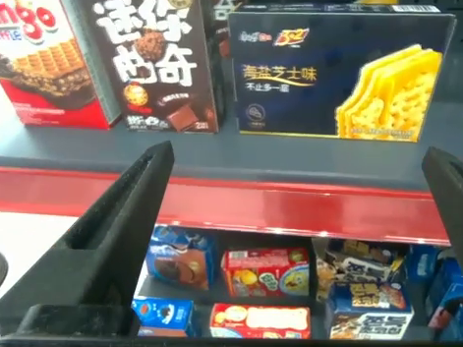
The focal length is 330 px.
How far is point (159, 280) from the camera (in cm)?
63.8
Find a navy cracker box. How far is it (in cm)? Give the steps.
Location: (341, 77)
Edge pixels: (233, 65), (438, 74)
Apparent size = √((438 − 233)² + (74 − 65)²) = 205 px
Real size ≈ 15.6 cm
Distance = focal length × real size / apparent size = 330 × 15.6 / 205 = 25.1 cm
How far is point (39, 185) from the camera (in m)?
0.265
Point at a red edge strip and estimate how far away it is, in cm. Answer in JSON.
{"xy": [282, 204], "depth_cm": 24.7}
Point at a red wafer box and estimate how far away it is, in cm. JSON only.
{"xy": [31, 57], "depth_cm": 26.2}
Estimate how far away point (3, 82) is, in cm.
28.3
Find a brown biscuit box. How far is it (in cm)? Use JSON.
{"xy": [154, 57], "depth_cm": 25.1}
